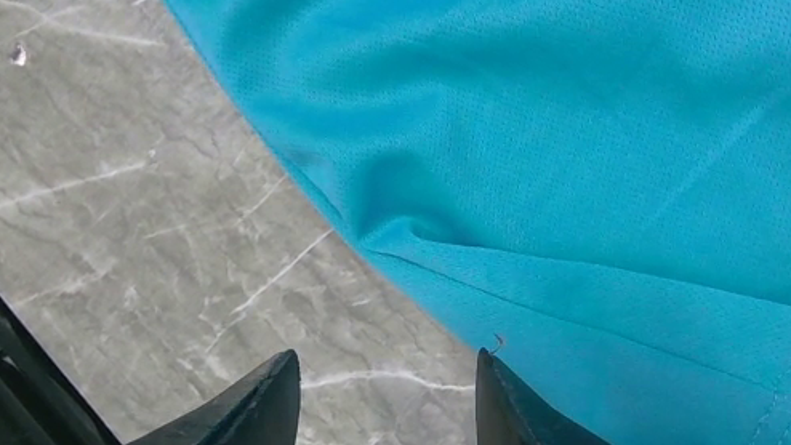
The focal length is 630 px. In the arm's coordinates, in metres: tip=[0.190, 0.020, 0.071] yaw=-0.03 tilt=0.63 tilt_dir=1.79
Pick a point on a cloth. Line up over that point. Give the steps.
Cloth: at (609, 133)
Going straight down, the gripper lands at: (421, 305)
Gap right in the picture ~ 0.053 m
Gap up in the picture ~ 0.053 m
Picture right, in the arm's axes = (cos(yaw), sin(yaw)) = (cos(-0.03), sin(-0.03)) = (1.000, -0.030)
Picture up, in the arm's axes = (-sin(yaw), cos(yaw)) = (0.030, 1.000)
Move = gap right * picture right + gap up * picture up = 0.053 * (1.000, -0.030) + 0.053 * (0.030, 1.000) = (0.055, 0.051) m
Target = tip + move = (0.190, 0.020) + (0.055, 0.051) = (0.245, 0.071) m
Length of the move = sqrt(0.055**2 + 0.051**2) = 0.075 m
Already lined up (within 0.02 m)? 0.075 >= 0.02, so no
